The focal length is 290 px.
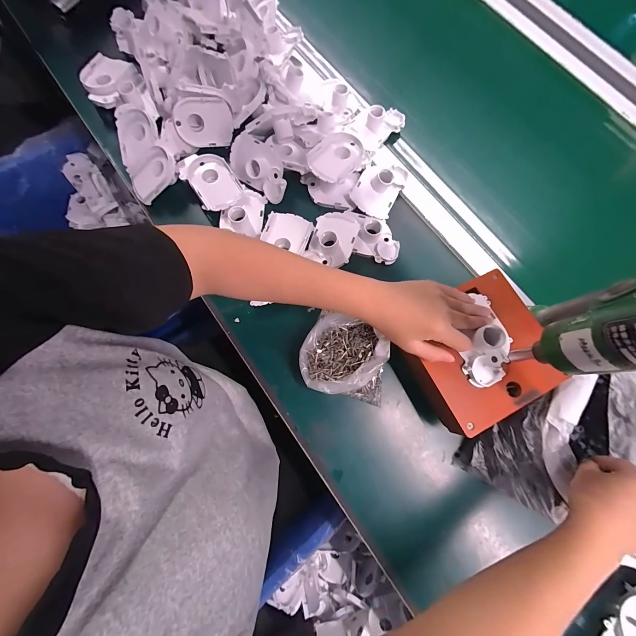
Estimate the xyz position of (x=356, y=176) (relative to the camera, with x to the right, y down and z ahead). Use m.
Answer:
(0.061, -0.221, 0.452)

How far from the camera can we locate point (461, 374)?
33.0 cm

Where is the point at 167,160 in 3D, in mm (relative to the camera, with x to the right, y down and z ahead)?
(-222, -232, 425)

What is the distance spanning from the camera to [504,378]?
33.3 centimetres

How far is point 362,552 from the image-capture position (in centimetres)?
64.6

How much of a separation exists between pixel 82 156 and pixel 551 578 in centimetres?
101.7

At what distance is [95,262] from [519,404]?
0.436 metres

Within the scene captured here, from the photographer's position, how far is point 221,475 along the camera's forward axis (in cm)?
28.5

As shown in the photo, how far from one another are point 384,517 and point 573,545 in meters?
0.182

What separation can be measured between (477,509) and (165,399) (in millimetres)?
455

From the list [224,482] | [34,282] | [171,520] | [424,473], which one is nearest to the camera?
[34,282]

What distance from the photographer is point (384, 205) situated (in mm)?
453

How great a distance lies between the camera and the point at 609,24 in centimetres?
83.0

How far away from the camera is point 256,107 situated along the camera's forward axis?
45.6 centimetres

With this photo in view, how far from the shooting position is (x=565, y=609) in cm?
23.8

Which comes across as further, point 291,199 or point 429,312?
point 291,199

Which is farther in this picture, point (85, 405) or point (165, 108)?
point (165, 108)

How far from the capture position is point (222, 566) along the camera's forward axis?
8.82 inches

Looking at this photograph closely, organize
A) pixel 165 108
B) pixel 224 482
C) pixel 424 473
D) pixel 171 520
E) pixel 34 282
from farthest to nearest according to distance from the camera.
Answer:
pixel 165 108 → pixel 424 473 → pixel 224 482 → pixel 171 520 → pixel 34 282

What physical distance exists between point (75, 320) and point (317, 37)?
4.501 feet

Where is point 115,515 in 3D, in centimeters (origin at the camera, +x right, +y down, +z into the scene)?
(-14.3, 14.0, 20.4)

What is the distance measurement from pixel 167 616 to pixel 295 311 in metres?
0.308

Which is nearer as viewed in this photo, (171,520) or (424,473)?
(171,520)
